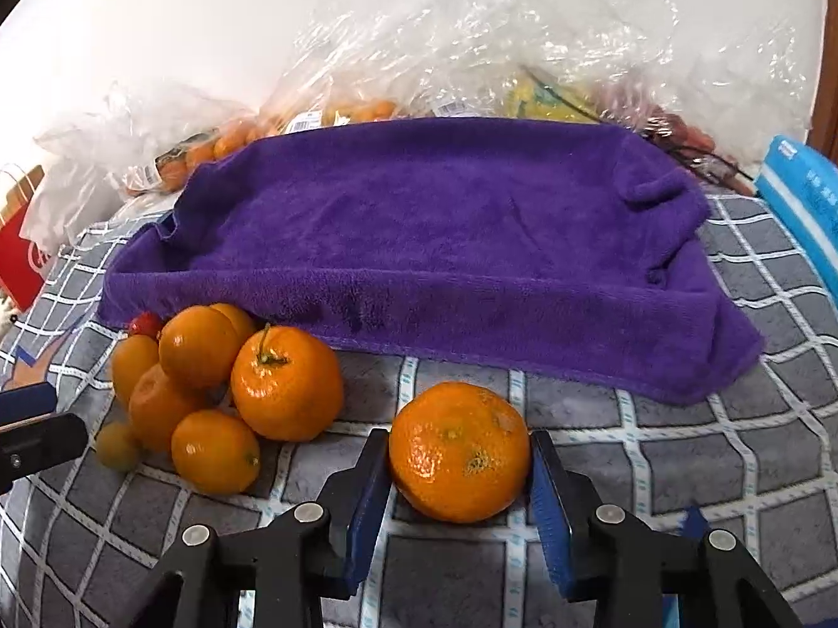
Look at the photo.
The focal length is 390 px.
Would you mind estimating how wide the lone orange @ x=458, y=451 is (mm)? 41
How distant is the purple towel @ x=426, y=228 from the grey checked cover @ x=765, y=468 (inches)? 8.2
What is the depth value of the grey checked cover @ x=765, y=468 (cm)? 10.2
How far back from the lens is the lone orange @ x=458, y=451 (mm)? 98
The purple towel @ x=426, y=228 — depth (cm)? 21.9
